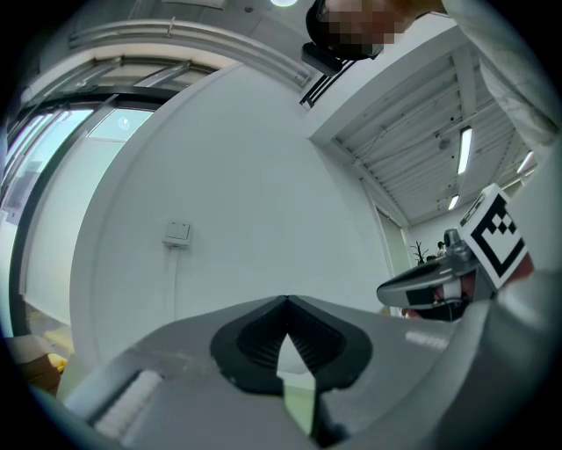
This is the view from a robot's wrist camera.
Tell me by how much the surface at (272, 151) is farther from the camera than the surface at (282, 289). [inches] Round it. Around 11 in
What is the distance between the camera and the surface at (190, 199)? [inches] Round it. Around 17 in
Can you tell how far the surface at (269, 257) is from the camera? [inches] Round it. Around 21 in
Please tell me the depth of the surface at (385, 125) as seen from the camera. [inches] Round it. Around 45 in
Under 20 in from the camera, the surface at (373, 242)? No
